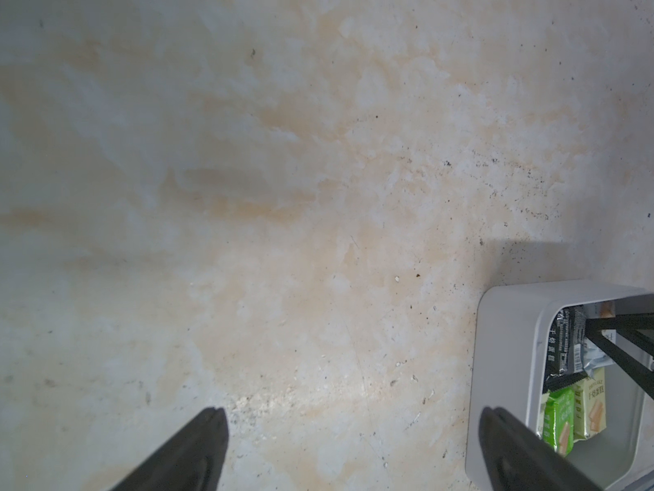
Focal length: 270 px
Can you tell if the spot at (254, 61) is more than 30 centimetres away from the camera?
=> No
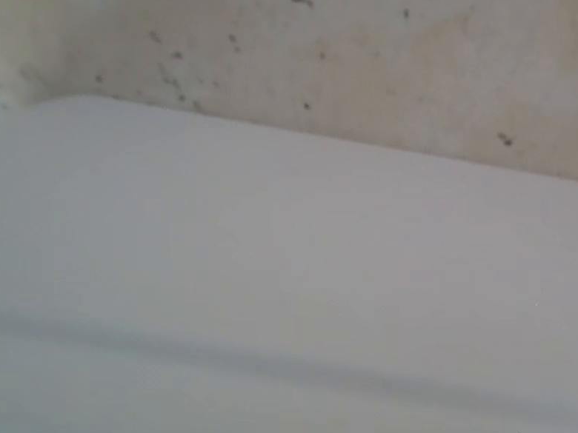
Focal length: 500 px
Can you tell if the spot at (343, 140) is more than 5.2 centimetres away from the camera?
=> Yes
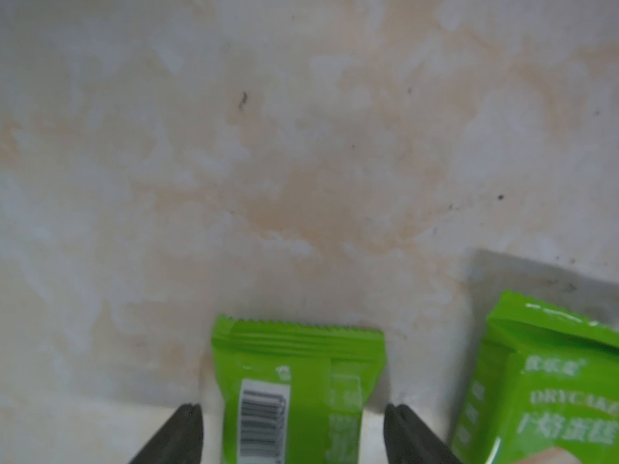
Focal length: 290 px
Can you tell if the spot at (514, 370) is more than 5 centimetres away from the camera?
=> Yes
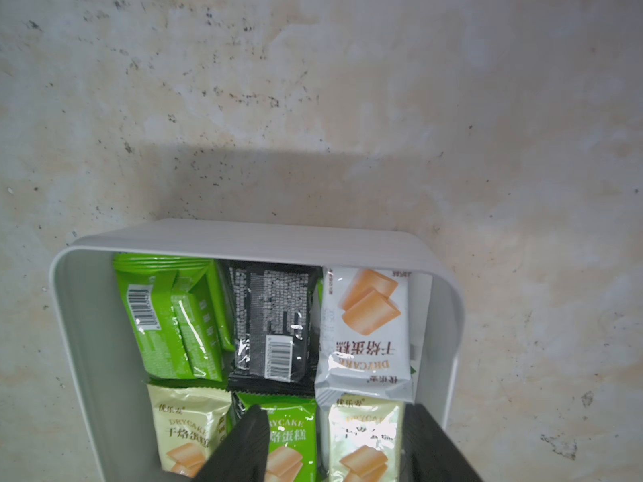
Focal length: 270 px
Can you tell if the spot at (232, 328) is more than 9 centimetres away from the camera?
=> Yes
